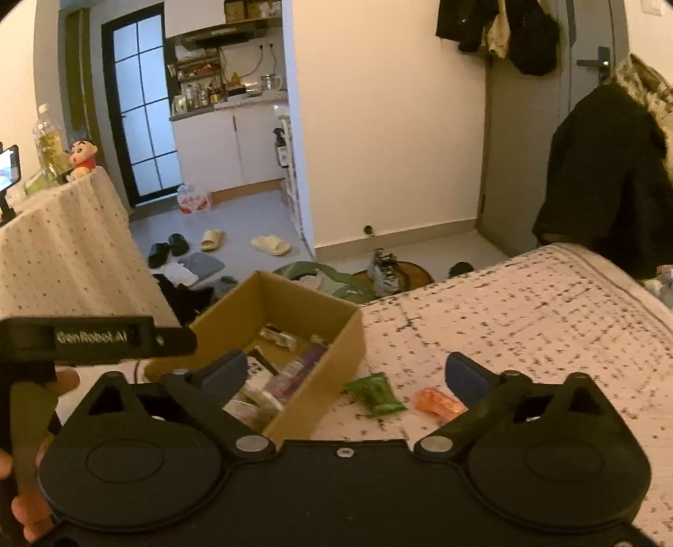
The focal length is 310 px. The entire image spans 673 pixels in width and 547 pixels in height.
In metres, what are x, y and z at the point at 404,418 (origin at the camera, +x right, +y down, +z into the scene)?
(0.063, 0.151, 0.306)

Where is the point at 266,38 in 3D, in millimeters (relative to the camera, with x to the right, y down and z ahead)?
(-686, -2069, 2090)

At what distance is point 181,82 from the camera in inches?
80.33

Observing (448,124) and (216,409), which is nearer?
(216,409)

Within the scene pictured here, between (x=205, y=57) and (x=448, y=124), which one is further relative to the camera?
(x=205, y=57)

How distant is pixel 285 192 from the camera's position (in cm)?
192.3

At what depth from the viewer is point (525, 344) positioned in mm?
360

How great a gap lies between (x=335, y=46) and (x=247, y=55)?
1.757 metres

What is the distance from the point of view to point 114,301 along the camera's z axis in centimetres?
54.6

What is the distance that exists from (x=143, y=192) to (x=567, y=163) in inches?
124.75

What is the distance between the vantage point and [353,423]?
12.12 inches

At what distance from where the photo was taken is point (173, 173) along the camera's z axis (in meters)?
2.502

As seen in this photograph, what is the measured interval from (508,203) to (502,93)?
538 mm

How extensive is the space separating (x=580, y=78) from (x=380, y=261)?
42.52 inches

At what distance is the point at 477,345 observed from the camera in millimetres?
378

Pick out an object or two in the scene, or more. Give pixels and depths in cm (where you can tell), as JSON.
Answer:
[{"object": "cloth-covered table", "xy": [63, 235]}, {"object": "dark coat", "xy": [597, 177], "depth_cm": 43.9}, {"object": "open cardboard box", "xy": [336, 336]}, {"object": "bed cover", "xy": [525, 316], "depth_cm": 40.5}, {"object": "green packet", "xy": [374, 393], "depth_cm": 30.9}, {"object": "orange packet", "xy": [437, 401], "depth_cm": 29.6}]

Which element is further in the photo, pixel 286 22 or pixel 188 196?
pixel 188 196

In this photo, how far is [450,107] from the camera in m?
1.234
